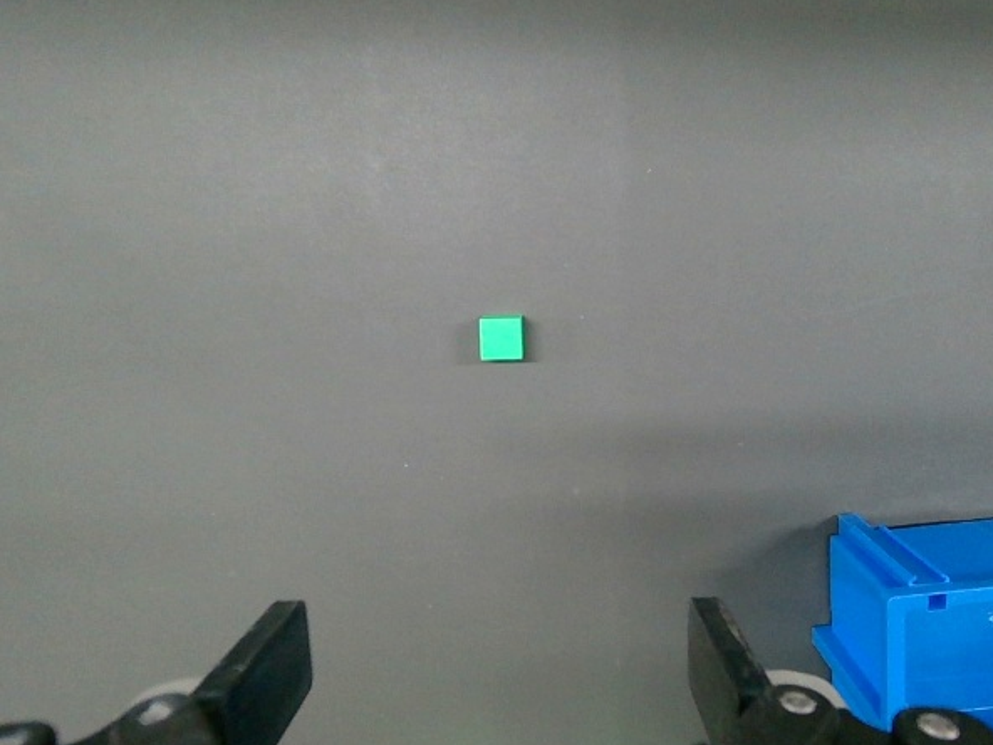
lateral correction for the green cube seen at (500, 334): left
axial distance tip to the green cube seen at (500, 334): 0.42 m
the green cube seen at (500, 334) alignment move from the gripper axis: left 0.03 m, then up 0.08 m
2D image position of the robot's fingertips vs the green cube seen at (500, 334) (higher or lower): lower
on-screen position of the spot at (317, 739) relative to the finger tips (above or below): below
